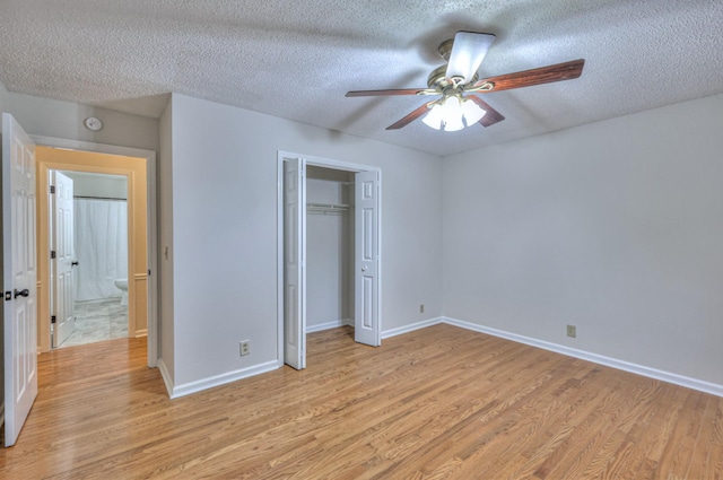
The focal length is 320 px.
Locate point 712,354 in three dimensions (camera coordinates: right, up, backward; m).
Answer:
(2.95, -0.96, -2.71)

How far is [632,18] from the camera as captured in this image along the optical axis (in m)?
1.74

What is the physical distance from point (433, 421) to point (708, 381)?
246 centimetres

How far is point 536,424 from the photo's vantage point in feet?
7.46

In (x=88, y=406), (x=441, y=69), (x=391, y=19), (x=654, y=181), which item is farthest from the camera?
(x=654, y=181)

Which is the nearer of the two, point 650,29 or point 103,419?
point 650,29

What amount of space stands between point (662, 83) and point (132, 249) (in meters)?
5.59

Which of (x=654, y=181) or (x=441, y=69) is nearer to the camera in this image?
(x=441, y=69)

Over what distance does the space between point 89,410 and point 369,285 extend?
269 centimetres

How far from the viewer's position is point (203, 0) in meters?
1.60

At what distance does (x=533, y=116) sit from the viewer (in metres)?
3.19

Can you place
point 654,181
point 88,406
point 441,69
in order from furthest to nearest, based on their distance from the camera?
point 654,181
point 88,406
point 441,69

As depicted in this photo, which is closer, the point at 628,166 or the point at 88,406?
the point at 88,406

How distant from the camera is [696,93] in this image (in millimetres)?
2645

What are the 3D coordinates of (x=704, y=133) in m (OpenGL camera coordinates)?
(2.91, 0.90, -2.74)

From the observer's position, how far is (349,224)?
4.77 m

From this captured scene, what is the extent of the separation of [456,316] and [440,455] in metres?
2.86

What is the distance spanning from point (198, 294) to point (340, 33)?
89.1 inches

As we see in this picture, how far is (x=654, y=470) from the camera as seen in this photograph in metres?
1.84

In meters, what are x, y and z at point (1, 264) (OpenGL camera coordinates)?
(-2.66, -0.18, -2.38)

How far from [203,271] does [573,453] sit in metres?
2.96

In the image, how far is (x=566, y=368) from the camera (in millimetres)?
3189

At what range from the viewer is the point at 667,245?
293 centimetres
